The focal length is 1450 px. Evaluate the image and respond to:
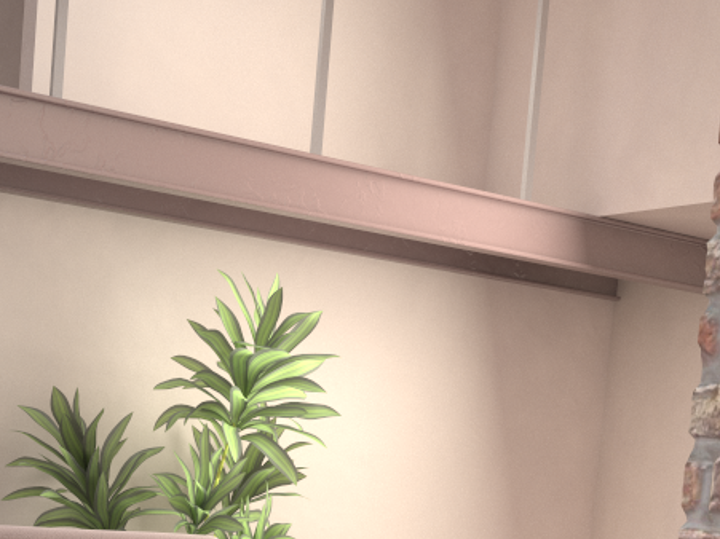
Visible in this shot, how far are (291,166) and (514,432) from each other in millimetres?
1830

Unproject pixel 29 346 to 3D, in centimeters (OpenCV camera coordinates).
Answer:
(-115, 29, 531)

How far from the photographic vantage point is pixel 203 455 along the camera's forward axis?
4813mm

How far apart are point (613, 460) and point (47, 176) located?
2682 mm

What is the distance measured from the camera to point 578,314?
648cm

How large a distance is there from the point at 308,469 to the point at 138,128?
1.63m

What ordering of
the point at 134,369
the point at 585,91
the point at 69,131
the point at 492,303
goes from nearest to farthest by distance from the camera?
1. the point at 69,131
2. the point at 134,369
3. the point at 585,91
4. the point at 492,303

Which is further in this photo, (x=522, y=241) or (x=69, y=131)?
(x=522, y=241)

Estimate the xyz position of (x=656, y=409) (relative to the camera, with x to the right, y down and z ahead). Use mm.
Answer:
(1279, 588, 6190)

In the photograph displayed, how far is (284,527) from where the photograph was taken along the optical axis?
507 centimetres

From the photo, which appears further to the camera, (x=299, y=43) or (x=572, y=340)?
(x=572, y=340)

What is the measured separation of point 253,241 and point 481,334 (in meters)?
1.09

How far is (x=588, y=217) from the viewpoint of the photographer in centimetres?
561

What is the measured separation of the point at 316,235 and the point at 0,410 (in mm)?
1399

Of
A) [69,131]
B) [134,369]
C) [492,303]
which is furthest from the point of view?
[492,303]

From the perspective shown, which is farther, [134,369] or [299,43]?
[299,43]

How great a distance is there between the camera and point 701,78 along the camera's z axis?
17.2ft

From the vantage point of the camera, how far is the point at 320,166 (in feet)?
16.7

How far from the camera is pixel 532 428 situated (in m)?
6.32

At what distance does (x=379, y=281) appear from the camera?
600cm

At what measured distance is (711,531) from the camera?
4.99 feet

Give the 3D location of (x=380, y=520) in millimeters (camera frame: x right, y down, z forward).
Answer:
(78, 1028, 5938)

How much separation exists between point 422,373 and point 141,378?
1.21 m
